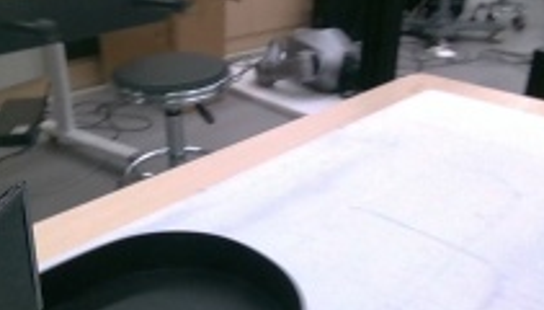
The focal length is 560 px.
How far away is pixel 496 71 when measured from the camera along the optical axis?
311.6cm

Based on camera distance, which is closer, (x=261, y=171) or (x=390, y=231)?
(x=390, y=231)

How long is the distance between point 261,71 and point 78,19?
8.136 feet

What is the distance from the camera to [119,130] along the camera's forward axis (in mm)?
2264

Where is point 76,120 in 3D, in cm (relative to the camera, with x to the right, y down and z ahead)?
(-84.2, -14.8, 237.0)

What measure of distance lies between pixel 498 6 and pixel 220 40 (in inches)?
99.06

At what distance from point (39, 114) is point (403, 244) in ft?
6.907

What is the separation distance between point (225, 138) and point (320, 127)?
155.7 centimetres

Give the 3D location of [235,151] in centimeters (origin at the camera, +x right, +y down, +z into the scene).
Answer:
(-4.0, -0.4, 60.7)

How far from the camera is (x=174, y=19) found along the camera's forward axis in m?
2.237

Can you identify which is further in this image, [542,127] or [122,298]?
[542,127]

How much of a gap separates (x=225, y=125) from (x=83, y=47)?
82.9 cm

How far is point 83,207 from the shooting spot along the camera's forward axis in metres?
0.491

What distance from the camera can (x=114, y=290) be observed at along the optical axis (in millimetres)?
354

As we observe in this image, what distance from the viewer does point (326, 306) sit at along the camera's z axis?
352 mm

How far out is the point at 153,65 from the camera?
149.6cm

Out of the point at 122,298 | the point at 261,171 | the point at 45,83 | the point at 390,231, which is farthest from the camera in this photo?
the point at 45,83

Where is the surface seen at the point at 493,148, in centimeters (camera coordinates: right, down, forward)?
(22.4, -0.6, 57.7)

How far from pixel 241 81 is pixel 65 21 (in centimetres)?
252.3

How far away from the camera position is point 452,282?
1.237ft

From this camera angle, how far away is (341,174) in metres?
0.519

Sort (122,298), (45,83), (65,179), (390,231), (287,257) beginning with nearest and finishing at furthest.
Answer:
(122,298), (287,257), (390,231), (65,179), (45,83)

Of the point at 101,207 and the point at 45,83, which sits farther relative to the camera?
the point at 45,83
